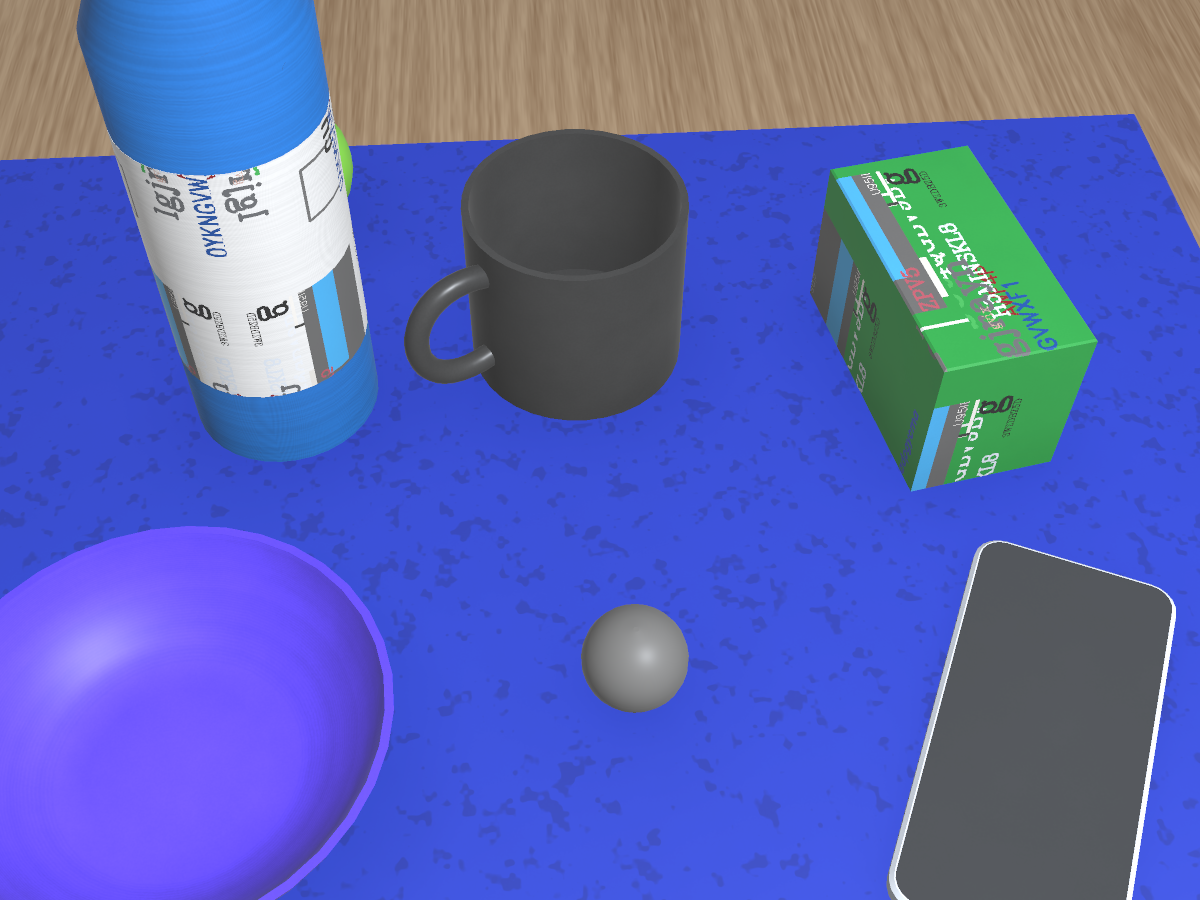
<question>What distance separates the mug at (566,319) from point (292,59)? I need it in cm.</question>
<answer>14.9 cm.</answer>
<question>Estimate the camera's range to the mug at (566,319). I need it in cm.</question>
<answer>55.8 cm.</answer>
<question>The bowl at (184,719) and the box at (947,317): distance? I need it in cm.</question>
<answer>31.5 cm.</answer>
